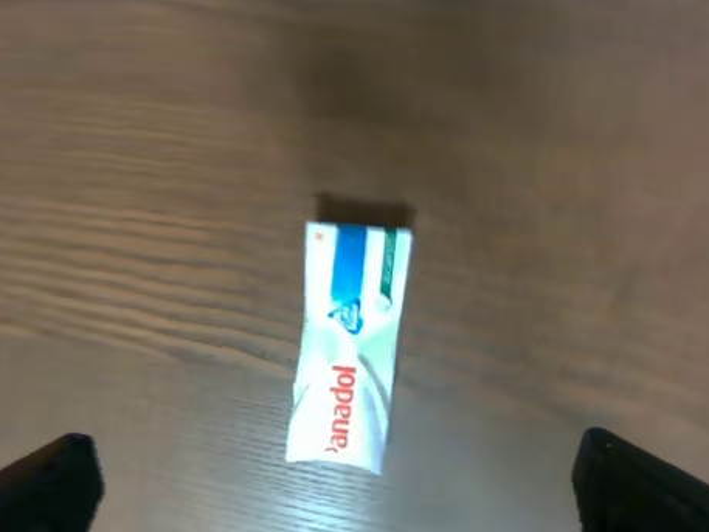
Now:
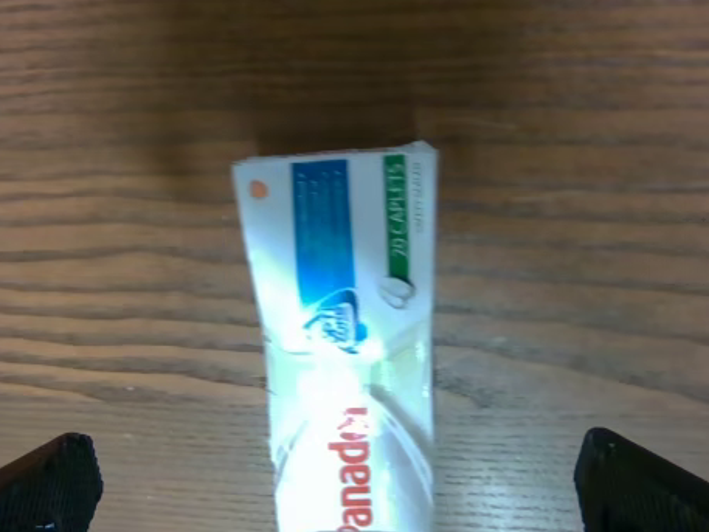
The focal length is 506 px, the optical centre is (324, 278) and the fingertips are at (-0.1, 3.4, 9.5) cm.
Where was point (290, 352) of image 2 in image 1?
[318, 328]
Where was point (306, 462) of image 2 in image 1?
[314, 399]
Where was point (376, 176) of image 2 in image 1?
[380, 239]
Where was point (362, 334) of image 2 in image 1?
[360, 324]
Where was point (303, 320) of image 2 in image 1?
[329, 310]
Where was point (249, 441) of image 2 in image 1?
[271, 402]
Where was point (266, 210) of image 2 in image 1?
[321, 247]
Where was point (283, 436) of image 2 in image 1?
[302, 381]
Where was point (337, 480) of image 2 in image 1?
[331, 413]
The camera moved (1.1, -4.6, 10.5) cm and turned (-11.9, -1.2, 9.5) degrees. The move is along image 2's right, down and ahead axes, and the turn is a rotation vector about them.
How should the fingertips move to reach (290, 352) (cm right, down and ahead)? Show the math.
Same point in image 1: (318, 328)
Lens distortion: small
Without the rotation = (318, 328) rotated by (11.9, 1.2, -9.5) degrees = (328, 222)
Disparity in y = 222 - 352 = -130 px
Pixels from centre = 222 - 278 = -56 px
Depth = (focal length × move down - pixels from centre × move ahead) / disparity = (506 × (-4.6) - (-56) × 10.5) / (-130) = (-2327.6 - (-588)) / (-130) = -1739.6 / (-130) = 13.4 cm
Right of the camera = (x - centre x) × depth / focal length = (290 - 324) × 13.4 / 506 = -0.9 cm
Down from the camera = (y - centre y) × depth / focal length = (352 - 278) × 13.4 / 506 = 2.0 cm
Offset = (right, down, depth) - fingertips = (-0.9, 2.0, 13.4) - (-0.1, 3.4, 9.5) = (-0.8, -1.4, 3.9) cm
Between the fingers? no
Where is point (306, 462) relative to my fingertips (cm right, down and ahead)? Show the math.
Same point in image 1: (314, 399)
Lens distortion: small
Without the rotation = (314, 399) rotated by (11.9, 1.2, -9.5) degrees = (336, 291)
Disparity in y = 291 - 462 = -171 px
Pixels from centre = 291 - 278 = 13 px
Depth = (focal length × move down - pixels from centre × move ahead) / disparity = (506 × (-4.6) - 13 × 10.5) / (-171) = (-2327.6 - 136.5) / (-171) = -2464.1 / (-171) = 14.4 cm
Right of the camera = (x - centre x) × depth / focal length = (306 - 324) × 14.4 / 506 = -0.5 cm
Down from the camera = (y - centre y) × depth / focal length = (462 - 278) × 14.4 / 506 = 5.2 cm
Offset = (right, down, depth) - fingertips = (-0.5, 5.2, 14.4) - (-0.1, 3.4, 9.5) = (-0.4, 1.8, 4.9) cm
Between the fingers? no
